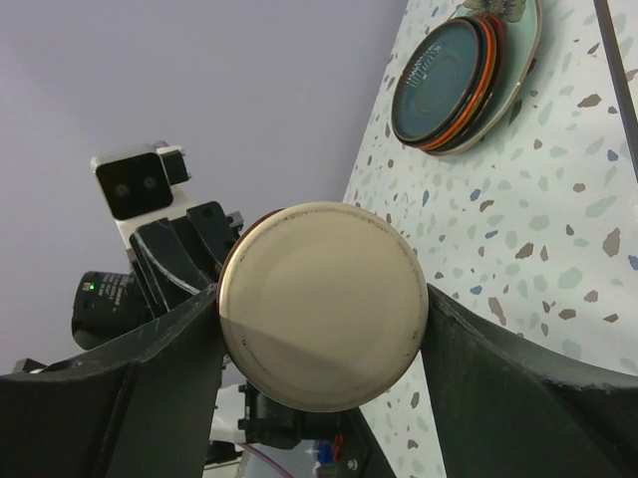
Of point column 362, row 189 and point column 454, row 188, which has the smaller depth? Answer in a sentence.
That would be point column 454, row 188.
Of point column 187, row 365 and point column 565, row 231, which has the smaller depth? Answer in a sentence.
That would be point column 187, row 365.
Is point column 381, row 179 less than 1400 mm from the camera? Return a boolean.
True
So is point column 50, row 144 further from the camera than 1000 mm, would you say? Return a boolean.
False
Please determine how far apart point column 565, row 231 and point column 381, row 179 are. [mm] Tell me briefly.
Estimated: 339 mm.
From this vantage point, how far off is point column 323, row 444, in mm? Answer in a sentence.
Its depth is about 609 mm.
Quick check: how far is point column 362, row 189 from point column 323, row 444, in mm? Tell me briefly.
Close to 419 mm.
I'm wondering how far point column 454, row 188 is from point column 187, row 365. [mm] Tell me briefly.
412 mm or so.
